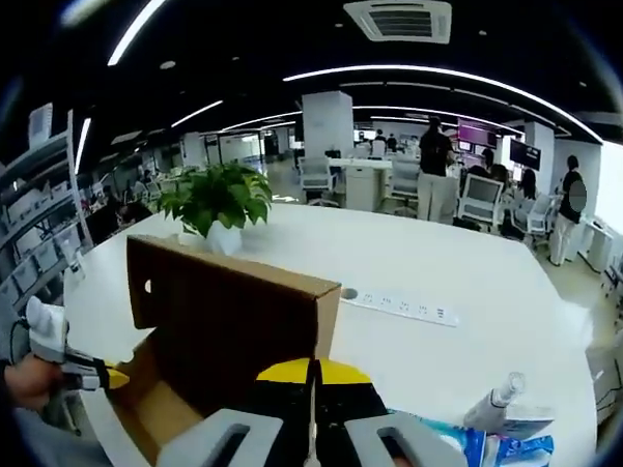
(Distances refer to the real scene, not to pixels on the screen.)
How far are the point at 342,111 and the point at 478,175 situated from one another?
400.5 cm

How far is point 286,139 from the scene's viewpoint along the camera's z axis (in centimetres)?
557.9

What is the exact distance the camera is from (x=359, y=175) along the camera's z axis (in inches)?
118.84

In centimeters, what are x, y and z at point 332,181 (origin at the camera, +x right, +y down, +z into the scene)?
(31.1, -78.8, 324.9)

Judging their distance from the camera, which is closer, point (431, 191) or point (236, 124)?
point (431, 191)

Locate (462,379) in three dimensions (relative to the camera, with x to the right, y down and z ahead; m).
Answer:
(0.251, 0.232, 0.234)

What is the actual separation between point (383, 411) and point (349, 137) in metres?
5.82

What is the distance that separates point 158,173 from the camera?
4.70m

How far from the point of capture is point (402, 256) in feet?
2.02

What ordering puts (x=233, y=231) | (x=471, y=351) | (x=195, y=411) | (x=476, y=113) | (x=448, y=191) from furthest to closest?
(x=476, y=113) → (x=448, y=191) → (x=233, y=231) → (x=471, y=351) → (x=195, y=411)

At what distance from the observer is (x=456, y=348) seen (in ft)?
0.97

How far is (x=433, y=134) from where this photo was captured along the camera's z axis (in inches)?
83.94

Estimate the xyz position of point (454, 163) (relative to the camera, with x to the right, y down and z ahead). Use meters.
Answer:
(1.768, -0.931, 2.221)

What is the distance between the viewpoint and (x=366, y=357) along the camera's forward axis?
1.035ft

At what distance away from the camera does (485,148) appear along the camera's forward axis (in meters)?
2.17

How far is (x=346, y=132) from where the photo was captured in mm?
5104

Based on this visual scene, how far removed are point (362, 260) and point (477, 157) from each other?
301.8 cm

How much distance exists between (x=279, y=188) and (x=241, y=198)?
413.7 centimetres

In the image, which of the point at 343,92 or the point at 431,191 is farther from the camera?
the point at 343,92

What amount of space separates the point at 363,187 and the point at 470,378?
9.858ft

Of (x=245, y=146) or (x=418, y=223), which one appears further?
(x=245, y=146)

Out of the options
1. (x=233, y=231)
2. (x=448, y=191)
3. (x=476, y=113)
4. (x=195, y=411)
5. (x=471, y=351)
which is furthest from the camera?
(x=476, y=113)

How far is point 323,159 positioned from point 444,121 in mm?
3991
